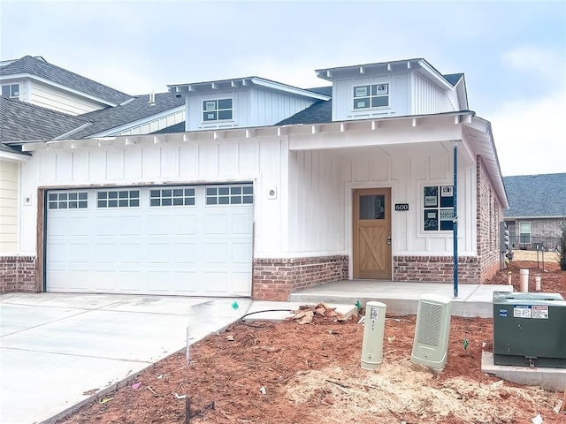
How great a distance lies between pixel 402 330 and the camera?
23.3 ft

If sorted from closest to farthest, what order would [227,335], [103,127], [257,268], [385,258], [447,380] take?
[447,380]
[227,335]
[257,268]
[385,258]
[103,127]

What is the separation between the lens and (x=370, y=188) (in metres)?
12.3

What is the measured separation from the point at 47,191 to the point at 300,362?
316 inches

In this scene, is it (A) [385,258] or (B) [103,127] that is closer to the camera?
(A) [385,258]

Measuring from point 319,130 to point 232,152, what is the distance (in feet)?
5.86

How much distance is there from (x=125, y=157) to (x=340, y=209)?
16.3 ft

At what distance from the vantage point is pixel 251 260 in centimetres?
1005

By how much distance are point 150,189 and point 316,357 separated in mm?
6136

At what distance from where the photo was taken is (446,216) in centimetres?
1151

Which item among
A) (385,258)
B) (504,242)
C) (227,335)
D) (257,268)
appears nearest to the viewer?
(227,335)

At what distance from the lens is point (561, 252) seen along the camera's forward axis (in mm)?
17734

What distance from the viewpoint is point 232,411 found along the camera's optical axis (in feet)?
14.5

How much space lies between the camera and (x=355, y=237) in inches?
492

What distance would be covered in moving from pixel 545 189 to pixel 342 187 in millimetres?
30366

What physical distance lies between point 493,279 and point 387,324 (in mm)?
6738

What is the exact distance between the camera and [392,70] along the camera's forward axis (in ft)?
45.0

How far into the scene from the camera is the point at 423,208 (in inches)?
462

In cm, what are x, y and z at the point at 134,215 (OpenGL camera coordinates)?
(-307, -6, -1086)

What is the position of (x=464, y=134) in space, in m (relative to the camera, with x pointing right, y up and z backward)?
(3.29, 1.40, -9.48)

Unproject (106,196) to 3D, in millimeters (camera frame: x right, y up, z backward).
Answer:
(-3729, 327, -11070)

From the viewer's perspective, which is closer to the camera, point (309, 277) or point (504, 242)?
point (309, 277)

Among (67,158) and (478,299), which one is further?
(67,158)
